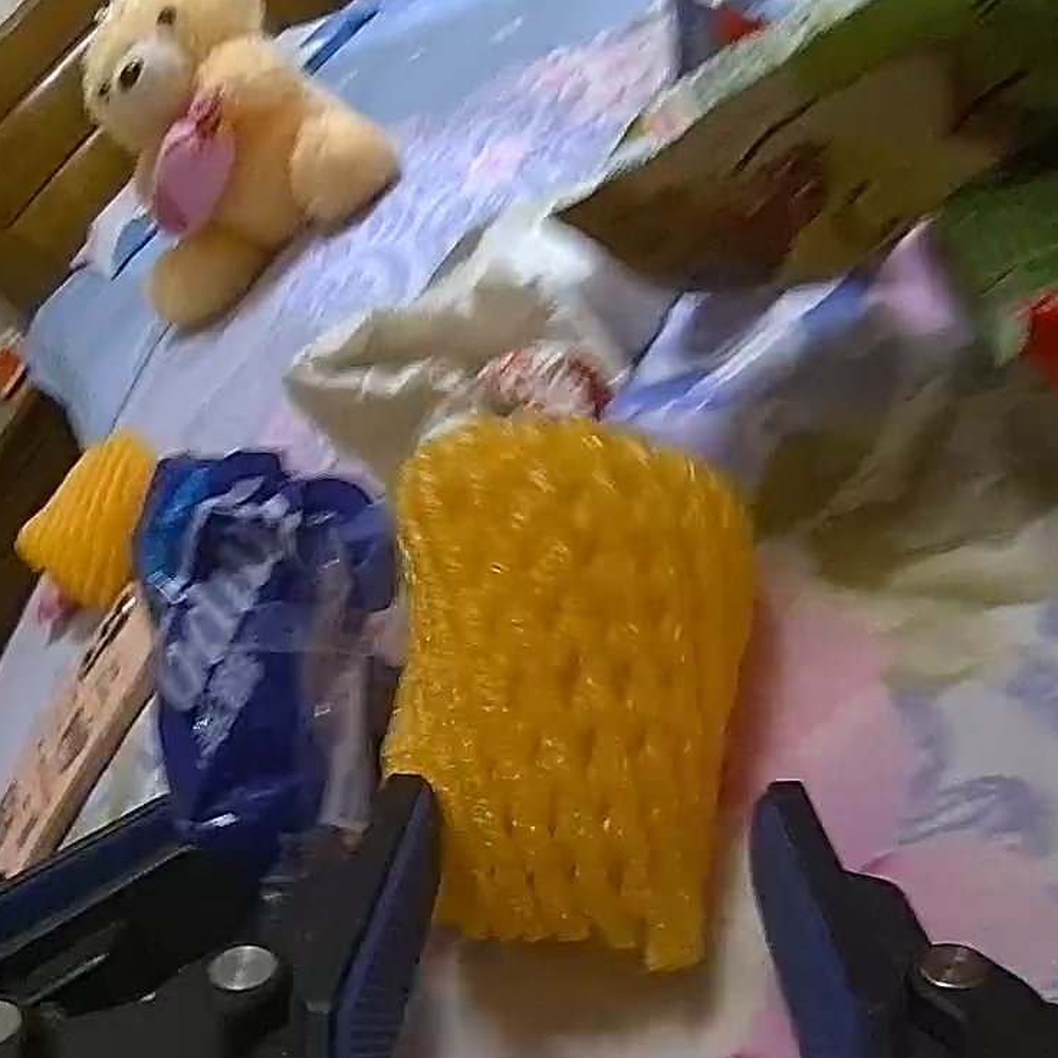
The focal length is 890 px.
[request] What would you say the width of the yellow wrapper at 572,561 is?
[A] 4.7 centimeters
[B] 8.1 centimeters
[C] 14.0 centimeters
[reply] [A]
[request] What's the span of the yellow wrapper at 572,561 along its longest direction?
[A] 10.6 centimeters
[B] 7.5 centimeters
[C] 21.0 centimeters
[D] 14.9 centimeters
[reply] [B]
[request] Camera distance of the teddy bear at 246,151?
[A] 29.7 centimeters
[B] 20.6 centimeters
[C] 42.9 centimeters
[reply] [C]
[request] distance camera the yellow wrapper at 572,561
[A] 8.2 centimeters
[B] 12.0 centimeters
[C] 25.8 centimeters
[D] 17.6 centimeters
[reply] [B]
